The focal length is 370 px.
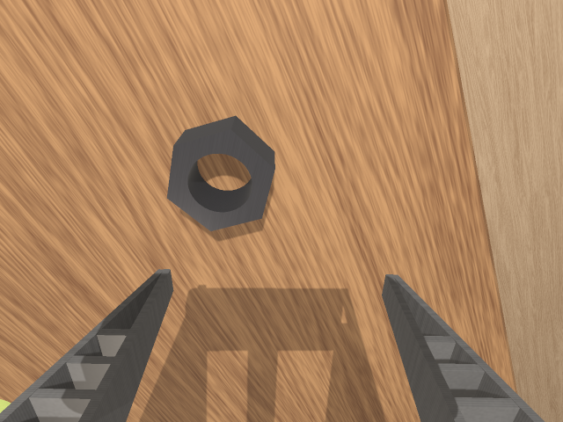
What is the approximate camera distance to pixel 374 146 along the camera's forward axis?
157mm

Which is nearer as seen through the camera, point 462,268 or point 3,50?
point 3,50

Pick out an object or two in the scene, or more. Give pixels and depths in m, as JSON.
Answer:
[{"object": "nut", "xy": [210, 198], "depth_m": 0.155}]

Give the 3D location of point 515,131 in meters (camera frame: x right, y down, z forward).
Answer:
(0.645, -0.219, 1.006)

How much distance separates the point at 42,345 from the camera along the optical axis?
21.0cm

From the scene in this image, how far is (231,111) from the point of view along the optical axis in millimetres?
149

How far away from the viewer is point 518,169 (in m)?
1.060

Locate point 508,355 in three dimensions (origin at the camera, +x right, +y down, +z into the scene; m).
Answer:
(0.138, 0.088, 0.222)

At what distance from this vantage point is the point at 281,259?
0.605 ft

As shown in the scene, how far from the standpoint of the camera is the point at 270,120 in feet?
0.494

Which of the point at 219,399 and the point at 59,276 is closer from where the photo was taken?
the point at 59,276

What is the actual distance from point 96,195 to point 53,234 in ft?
0.107

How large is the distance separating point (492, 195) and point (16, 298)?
119.6 centimetres

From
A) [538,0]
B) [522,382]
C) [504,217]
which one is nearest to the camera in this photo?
[538,0]

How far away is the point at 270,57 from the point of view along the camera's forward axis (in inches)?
5.48

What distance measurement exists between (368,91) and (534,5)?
1.008 m

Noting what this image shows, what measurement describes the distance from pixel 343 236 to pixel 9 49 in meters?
0.156

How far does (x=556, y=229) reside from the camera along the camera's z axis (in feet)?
3.811
